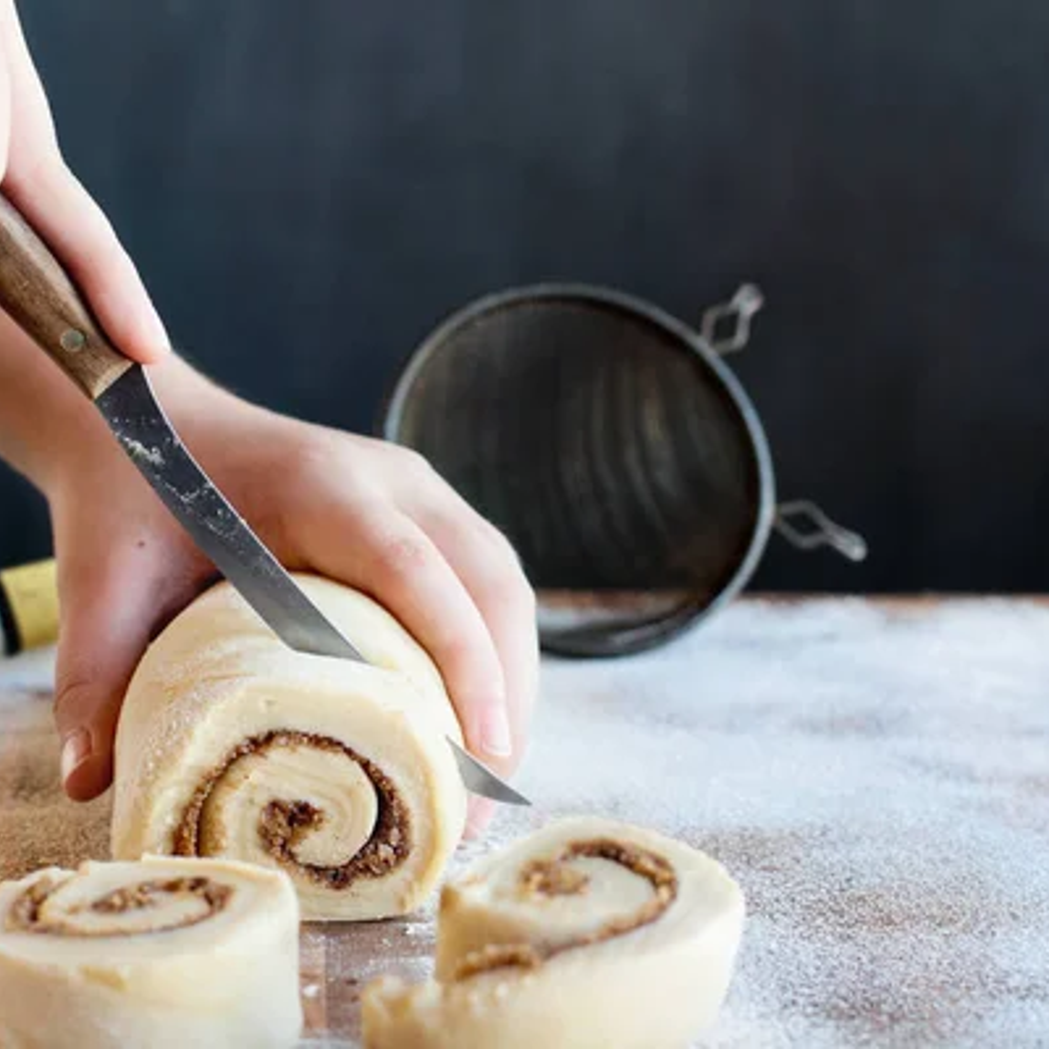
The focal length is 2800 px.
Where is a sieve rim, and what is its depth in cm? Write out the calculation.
Pixel: (709, 360)
Opposite edges: (494, 292), (730, 601)
Size in the image = sqrt((730 - 494)^2 + (601 - 292)^2) = 389 px
Actual size: about 13.6 cm
Distance = focal length * actual size / size in the image = 2800 * 13.6 / 389 = 97.9 cm
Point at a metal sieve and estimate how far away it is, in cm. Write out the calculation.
Pixel: (607, 457)
Opposite edges: (444, 326), (864, 557)
Size in the image = sqrt((864 - 444)^2 + (557 - 326)^2) = 479 px
Actual size: about 18.3 cm
Distance = focal length * actual size / size in the image = 2800 * 18.3 / 479 = 107.0 cm
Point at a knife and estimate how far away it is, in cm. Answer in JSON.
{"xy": [150, 434], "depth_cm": 70.8}
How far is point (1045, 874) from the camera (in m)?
0.750
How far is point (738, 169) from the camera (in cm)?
117.4
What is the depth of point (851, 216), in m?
1.174
